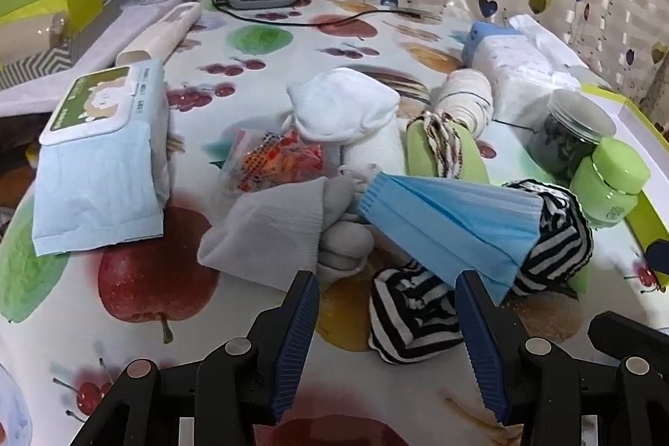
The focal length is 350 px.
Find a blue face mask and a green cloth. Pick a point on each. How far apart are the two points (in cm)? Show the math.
Blue face mask: at (456, 227), depth ≈ 15.0 cm
Green cloth: at (418, 155), depth ≈ 22.9 cm
Difference across the image ≈ 4.0 cm
Depth difference = 22.9 - 15.0 = 7.9 cm
Total distance = sqrt(difference across the image^2 + depth difference^2) = sqrt(4.0^2 + 7.9^2) = 8.9 cm
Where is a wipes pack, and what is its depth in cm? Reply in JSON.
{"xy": [101, 186], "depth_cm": 13.9}
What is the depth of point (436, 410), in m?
0.142
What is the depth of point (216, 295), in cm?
16.4
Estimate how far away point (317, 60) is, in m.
0.358
